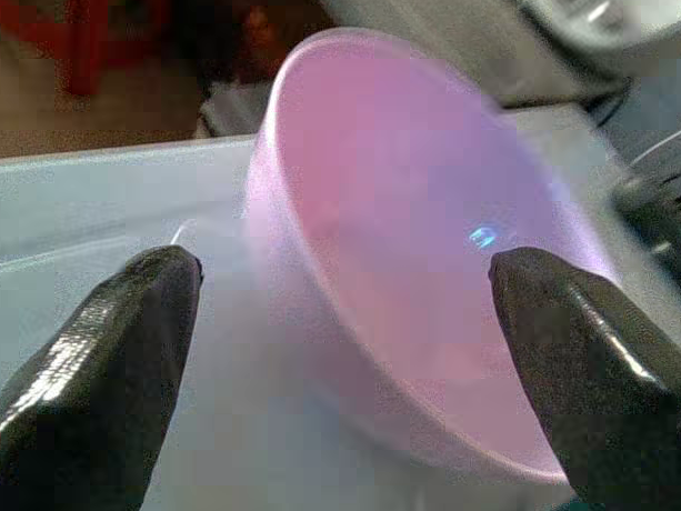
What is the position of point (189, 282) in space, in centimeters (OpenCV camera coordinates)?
(-3.0, 0.5, 9.0)

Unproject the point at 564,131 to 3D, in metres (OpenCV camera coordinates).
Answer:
(0.219, -0.121, 0.434)

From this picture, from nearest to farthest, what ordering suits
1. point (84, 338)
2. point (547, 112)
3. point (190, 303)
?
point (84, 338), point (190, 303), point (547, 112)

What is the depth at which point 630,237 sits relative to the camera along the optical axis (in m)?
0.393

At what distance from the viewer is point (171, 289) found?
81 mm

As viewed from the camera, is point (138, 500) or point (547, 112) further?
point (547, 112)

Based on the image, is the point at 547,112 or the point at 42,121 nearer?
the point at 547,112

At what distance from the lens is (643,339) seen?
64mm

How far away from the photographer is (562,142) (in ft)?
1.365

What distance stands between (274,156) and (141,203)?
7.3cm

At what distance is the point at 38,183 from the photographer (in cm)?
13.6

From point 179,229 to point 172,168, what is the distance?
2.6 centimetres

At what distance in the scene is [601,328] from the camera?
6.7 centimetres

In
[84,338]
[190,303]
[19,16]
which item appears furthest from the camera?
[19,16]

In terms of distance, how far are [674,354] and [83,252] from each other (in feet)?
0.473

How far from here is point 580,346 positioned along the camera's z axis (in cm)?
6.9

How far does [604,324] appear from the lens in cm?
6.7

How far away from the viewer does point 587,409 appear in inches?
2.62

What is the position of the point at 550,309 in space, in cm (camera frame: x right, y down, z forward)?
(3.6, 0.9, 7.7)

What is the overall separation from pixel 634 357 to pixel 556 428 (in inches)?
0.74

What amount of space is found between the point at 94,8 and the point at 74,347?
0.981m

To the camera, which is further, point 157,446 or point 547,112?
point 547,112
